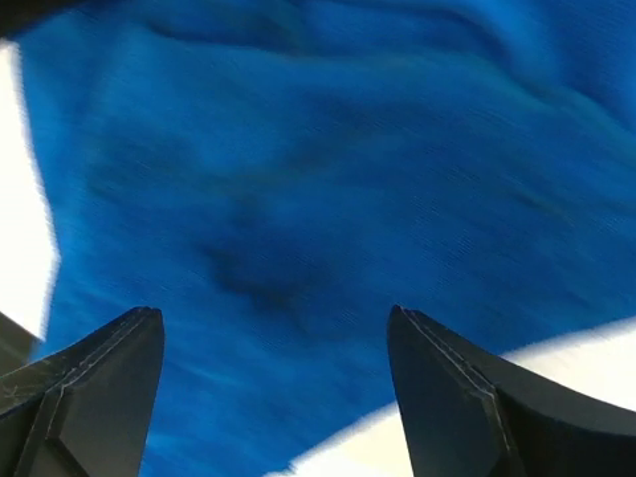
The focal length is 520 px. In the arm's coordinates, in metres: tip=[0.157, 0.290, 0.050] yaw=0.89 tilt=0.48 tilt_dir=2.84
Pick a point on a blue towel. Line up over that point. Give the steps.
Blue towel: pixel (302, 135)
Going straight down, the gripper lands at: (283, 267)
Offset right in the image: about 0.006 m
Offset up in the image: about 0.046 m
Image right, in the arm's axes = (cos(yaw), sin(yaw)) = (cos(0.89), sin(0.89)) = (0.629, 0.777)
Image up, in the arm's axes = (-sin(yaw), cos(yaw)) = (-0.777, 0.629)
Move = offset right * image right + offset up * image up = 0.006 * (0.629, 0.777) + 0.046 * (-0.777, 0.629) = (-0.032, 0.034) m
Target = tip + move = (0.157, 0.290) + (-0.032, 0.034) = (0.125, 0.324) m
Distance to move = sqrt((-0.032)^2 + 0.034^2) = 0.047 m
Already lined up (within 0.02 m)? 0.047 >= 0.02, so no
